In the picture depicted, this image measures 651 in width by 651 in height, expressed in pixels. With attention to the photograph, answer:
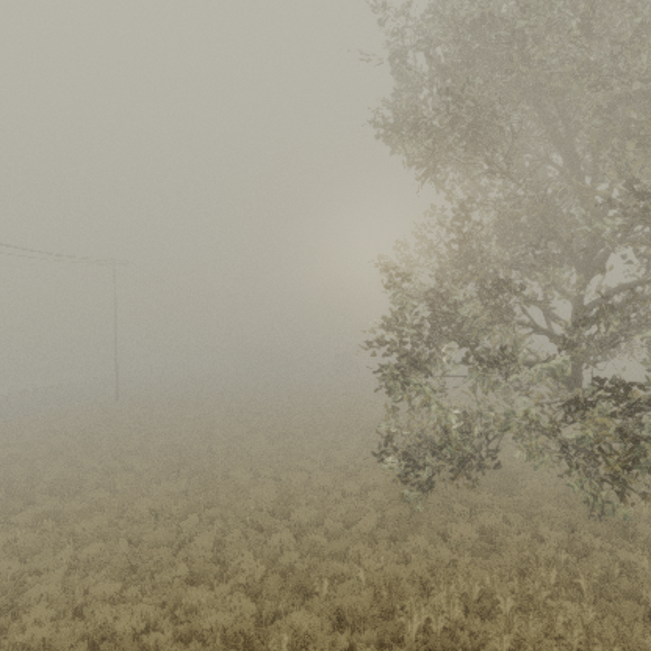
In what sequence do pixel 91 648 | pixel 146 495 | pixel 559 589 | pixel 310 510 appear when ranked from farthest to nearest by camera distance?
pixel 146 495 > pixel 310 510 > pixel 559 589 > pixel 91 648

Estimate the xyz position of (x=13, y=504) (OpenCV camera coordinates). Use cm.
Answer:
(-992, 569, 1571)

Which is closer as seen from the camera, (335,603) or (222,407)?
(335,603)

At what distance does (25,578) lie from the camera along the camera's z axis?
1134cm

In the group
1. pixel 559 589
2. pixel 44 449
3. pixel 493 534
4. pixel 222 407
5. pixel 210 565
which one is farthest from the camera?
pixel 222 407

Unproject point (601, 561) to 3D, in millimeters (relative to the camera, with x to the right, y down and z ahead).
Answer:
(5631, 4819, 10552)

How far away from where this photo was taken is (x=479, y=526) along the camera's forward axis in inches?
507

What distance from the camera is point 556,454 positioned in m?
11.7

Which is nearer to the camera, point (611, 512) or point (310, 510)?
point (611, 512)

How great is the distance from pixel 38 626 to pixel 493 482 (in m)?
12.3

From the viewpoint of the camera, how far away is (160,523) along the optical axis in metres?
13.6

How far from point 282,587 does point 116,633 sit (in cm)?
339

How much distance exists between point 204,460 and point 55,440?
10724 millimetres

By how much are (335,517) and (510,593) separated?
5.38m

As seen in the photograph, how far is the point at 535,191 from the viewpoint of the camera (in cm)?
1390

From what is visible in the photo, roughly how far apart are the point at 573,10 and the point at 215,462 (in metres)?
17.4

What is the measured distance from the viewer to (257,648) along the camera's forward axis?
856cm

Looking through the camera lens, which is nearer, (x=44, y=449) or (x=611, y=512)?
(x=611, y=512)
